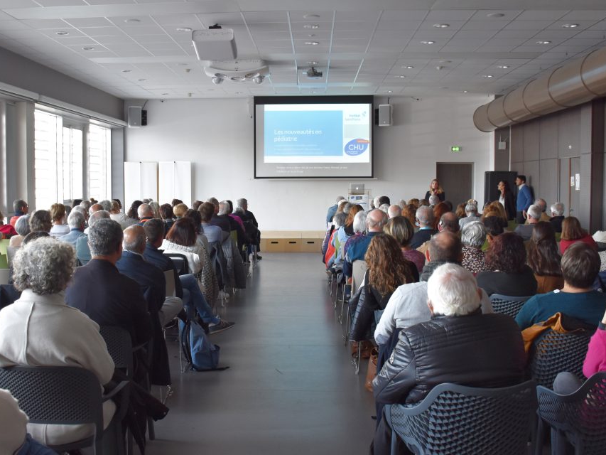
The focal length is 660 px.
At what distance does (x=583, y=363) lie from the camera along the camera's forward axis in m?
3.02

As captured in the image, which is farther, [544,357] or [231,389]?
[231,389]

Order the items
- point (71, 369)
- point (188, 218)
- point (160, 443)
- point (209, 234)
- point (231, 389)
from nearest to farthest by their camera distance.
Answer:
point (71, 369), point (160, 443), point (231, 389), point (188, 218), point (209, 234)

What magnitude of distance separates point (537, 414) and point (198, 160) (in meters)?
14.7

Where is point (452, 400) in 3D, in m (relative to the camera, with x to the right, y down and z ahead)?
(0.56, 0.65, 2.49)

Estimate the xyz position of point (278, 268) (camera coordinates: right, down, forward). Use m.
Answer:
(-0.44, 0.74, 12.02)

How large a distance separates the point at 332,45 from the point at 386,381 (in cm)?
847

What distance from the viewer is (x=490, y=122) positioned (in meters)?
15.6

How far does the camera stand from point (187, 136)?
17.2 metres

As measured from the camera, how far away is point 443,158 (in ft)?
56.6

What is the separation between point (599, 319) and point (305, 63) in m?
9.47

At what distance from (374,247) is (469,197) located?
13873mm

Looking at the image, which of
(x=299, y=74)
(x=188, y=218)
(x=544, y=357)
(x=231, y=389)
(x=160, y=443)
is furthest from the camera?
(x=299, y=74)

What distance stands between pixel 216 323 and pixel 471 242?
252cm

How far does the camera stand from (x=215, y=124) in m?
17.1

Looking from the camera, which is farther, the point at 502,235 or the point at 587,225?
the point at 587,225

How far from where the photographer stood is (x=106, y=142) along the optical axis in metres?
17.2

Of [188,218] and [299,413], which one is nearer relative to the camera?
[299,413]

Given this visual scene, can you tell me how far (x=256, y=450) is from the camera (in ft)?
12.3

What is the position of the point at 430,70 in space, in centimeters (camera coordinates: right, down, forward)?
(247, -304, 1294)

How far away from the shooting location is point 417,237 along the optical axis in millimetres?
6995

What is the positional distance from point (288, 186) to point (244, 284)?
9107mm

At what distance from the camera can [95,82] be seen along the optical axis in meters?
14.1
